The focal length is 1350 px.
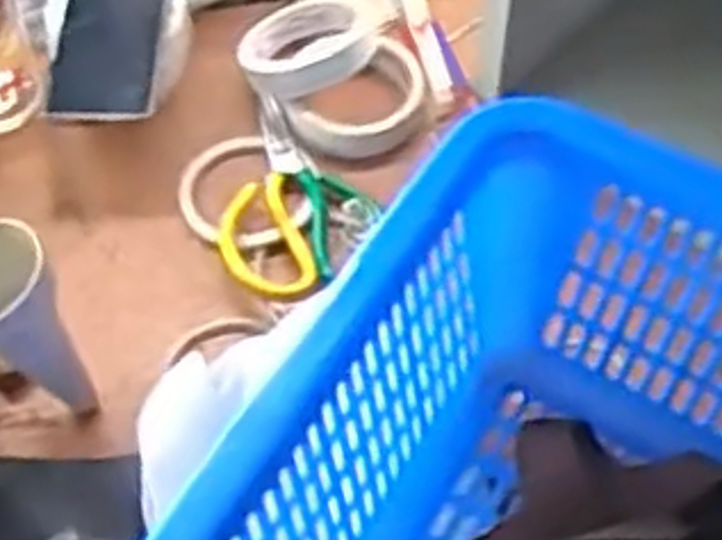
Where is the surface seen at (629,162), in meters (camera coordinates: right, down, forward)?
(0.137, -0.055, 0.701)

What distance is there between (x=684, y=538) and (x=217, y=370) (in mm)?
266

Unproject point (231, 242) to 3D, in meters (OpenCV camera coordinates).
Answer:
(-0.084, -0.018, 0.863)

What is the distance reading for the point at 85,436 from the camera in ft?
2.58

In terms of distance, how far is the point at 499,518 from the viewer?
754 mm

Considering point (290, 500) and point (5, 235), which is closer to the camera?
point (290, 500)

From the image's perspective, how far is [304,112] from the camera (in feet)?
2.99

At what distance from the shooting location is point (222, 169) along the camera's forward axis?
0.90 meters

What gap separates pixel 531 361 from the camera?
78.9 cm

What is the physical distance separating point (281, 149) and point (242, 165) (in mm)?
30

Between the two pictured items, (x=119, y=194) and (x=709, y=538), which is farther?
(x=119, y=194)

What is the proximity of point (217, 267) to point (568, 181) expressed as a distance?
0.25 meters

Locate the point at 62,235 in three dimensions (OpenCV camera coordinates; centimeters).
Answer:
(-19.1, -2.2, 85.2)

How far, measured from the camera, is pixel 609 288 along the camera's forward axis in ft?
2.44

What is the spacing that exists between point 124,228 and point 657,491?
37.2 centimetres

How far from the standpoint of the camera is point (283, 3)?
3.265 feet

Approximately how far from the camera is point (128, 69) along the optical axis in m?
0.89

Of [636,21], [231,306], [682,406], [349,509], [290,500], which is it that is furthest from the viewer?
[636,21]

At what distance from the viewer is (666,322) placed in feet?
2.44

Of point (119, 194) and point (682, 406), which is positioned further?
point (119, 194)

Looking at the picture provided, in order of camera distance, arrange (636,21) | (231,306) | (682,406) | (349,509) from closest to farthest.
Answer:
(349,509) → (682,406) → (231,306) → (636,21)

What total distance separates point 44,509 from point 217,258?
19.8cm

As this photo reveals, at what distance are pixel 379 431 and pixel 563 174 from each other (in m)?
0.17
